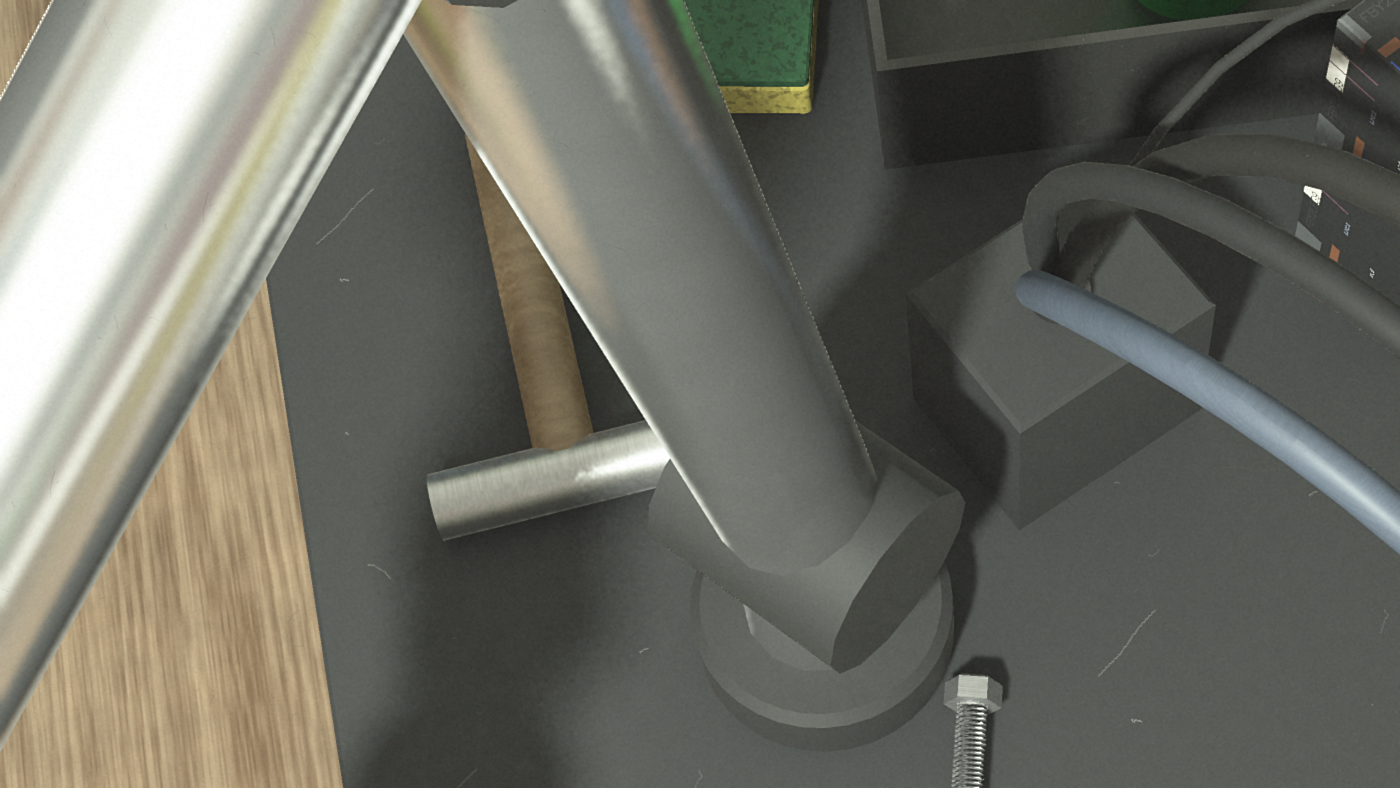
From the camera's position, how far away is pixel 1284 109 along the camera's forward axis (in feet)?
3.557

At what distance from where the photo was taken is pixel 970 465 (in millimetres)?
1029

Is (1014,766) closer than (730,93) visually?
Yes

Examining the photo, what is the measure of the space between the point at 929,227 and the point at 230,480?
3.530 feet

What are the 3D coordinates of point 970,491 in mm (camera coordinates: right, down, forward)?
(106, 38, 1031)

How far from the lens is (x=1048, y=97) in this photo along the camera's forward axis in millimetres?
1060

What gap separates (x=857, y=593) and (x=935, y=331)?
0.137m

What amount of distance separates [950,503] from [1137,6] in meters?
0.319

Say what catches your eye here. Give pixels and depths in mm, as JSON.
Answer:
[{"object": "hammer", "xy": [548, 401], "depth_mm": 1039}]

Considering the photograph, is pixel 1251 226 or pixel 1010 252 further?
pixel 1010 252

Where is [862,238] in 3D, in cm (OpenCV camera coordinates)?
(6.7, -6.4, 108.6)

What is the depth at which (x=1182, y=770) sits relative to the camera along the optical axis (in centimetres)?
97.3

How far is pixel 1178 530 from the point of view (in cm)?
101.5

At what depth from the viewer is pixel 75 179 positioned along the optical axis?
17.91 inches

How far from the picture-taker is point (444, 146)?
44.39 inches

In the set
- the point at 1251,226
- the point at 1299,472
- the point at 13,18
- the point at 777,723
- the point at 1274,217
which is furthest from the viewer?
the point at 13,18

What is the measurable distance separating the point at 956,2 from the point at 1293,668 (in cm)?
32.7

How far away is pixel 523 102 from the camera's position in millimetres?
547
